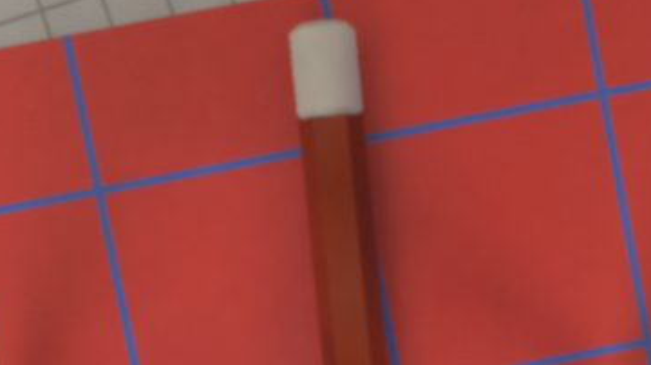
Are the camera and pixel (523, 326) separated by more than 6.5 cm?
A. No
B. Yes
B. Yes
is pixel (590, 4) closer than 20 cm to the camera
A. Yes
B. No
A. Yes
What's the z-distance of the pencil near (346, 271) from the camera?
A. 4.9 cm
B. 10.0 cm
B. 10.0 cm
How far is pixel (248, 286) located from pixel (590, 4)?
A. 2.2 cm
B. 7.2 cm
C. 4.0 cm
B. 7.2 cm
